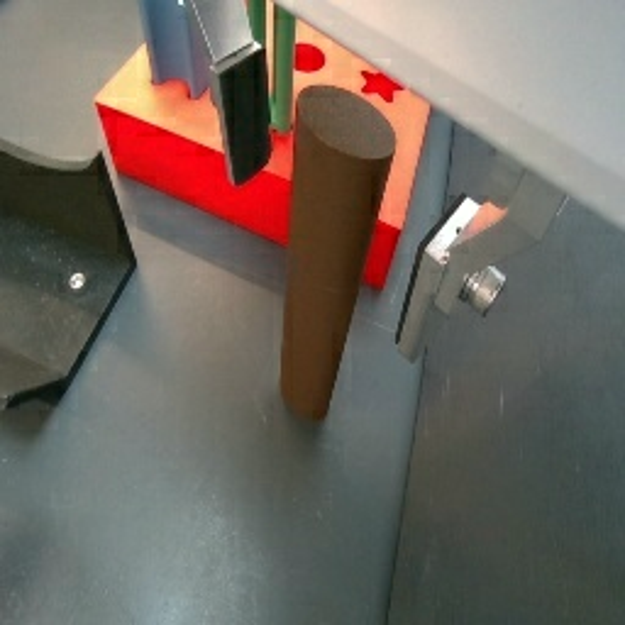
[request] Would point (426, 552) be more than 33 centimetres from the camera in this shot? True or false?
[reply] False.
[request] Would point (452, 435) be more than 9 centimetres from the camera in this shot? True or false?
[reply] True.
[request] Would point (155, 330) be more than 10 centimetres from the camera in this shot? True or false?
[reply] True.
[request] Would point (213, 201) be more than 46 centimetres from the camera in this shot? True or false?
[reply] False.
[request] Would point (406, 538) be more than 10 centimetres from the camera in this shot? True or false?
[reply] True.
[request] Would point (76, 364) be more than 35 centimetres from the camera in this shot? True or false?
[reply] False.
